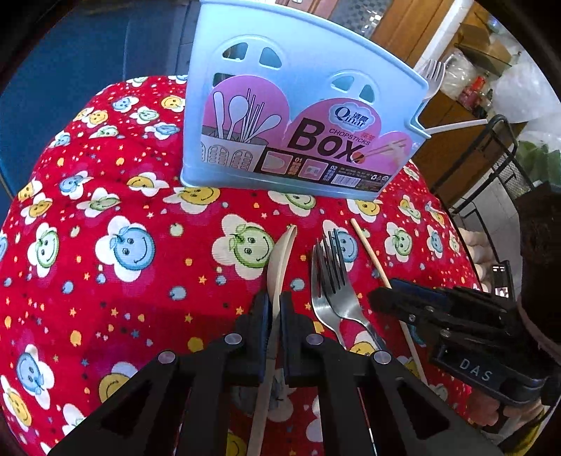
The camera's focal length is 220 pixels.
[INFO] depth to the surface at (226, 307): 11.5 centimetres
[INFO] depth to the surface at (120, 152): 15.4 centimetres
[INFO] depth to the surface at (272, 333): 10.2 centimetres
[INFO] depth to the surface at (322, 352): 7.2 centimetres
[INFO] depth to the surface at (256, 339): 8.1 centimetres
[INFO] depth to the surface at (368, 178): 17.0 centimetres
